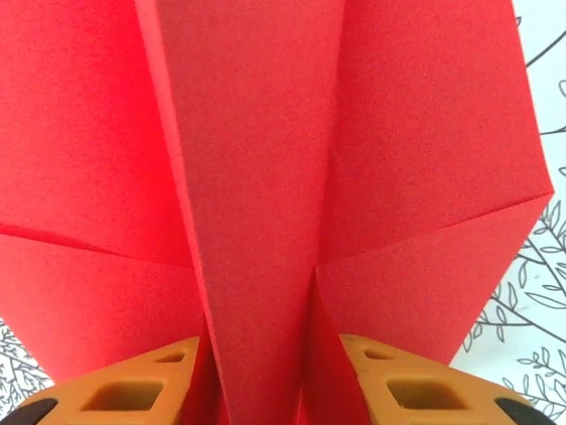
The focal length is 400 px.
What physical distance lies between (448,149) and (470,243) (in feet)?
0.069

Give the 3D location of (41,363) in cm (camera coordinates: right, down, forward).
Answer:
(-5.4, 3.4, 8.7)

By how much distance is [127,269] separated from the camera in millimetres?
83

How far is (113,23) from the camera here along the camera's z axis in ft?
0.250

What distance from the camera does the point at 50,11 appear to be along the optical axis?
0.075m

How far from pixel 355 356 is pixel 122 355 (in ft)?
0.168

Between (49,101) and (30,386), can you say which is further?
(30,386)

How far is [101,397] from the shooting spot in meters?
0.068

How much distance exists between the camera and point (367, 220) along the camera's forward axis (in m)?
0.086

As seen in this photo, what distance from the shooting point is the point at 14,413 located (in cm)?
6.1

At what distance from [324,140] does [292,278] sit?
2.7cm

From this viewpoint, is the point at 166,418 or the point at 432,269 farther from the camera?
the point at 432,269

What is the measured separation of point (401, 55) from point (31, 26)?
73 mm

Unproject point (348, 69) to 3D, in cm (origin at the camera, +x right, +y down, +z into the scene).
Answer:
(1.3, -2.8, 7.9)

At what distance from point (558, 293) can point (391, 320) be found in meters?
0.038

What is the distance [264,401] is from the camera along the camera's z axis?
7.7 cm

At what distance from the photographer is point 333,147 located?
0.082m

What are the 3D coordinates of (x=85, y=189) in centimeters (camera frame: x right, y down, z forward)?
(-4.1, -0.5, 8.0)

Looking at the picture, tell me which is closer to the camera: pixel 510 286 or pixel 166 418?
pixel 166 418

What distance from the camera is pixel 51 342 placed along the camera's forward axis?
3.37 inches
